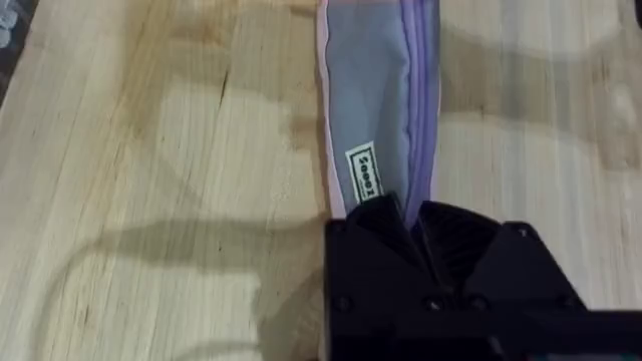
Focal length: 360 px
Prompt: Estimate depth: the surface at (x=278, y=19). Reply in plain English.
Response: The surface at (x=278, y=19) lies at roughly 29.5 cm from the camera.

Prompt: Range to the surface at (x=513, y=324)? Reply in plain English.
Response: From where the picture was taken, the surface at (x=513, y=324) is about 9.7 cm away.

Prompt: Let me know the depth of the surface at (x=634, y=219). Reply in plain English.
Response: From the lens, the surface at (x=634, y=219) is about 31.3 cm away.

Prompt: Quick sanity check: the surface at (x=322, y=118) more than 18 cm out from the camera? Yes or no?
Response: Yes

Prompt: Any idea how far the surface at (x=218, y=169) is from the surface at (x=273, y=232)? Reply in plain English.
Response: Between the surface at (x=218, y=169) and the surface at (x=273, y=232), the distance is 5.9 cm.

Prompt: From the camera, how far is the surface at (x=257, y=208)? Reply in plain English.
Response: From the look of it, the surface at (x=257, y=208) is 25.7 cm from the camera.

